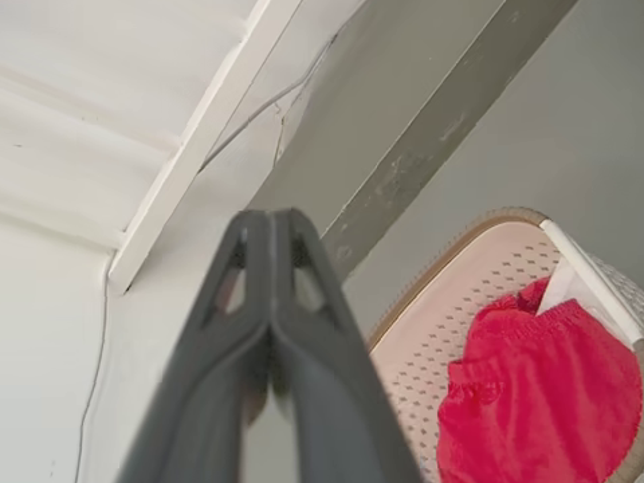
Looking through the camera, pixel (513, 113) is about 0.74 meters away.
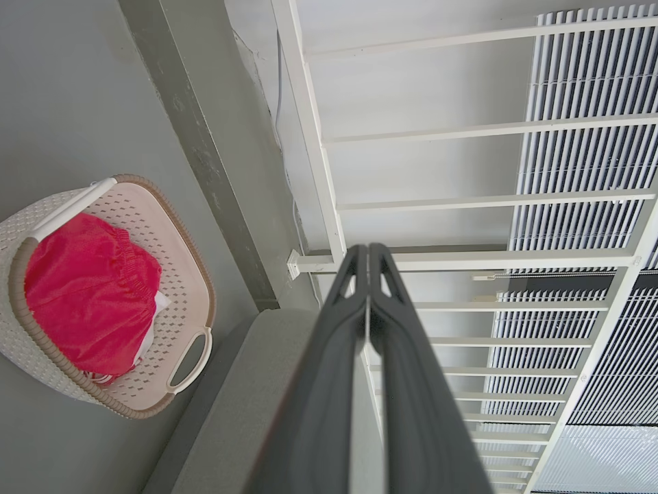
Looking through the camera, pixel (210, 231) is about 0.81 meters away.
